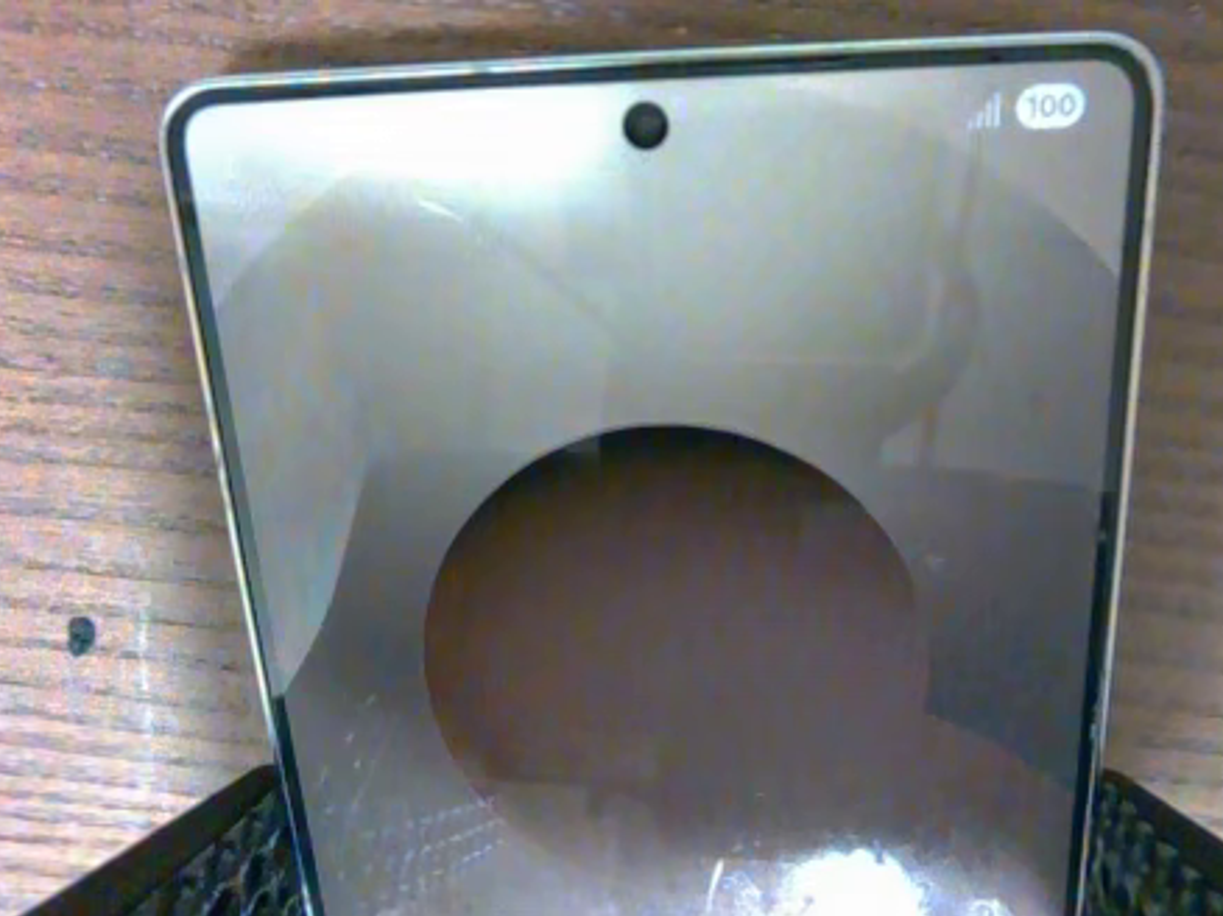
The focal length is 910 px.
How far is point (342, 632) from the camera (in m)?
0.09
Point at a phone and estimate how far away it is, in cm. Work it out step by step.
Location: (665, 319)
Edges: (236, 546), (1120, 515)
Apparent span = sqrt((1120 - 236)^2 + (546 - 515)^2) = 885 px
Physical span ≈ 8.2 cm
Depth = focal length * physical span / apparent span = 910 * 8.2 / 885 = 8.4 cm
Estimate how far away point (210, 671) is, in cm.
9.2
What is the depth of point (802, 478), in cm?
8.1
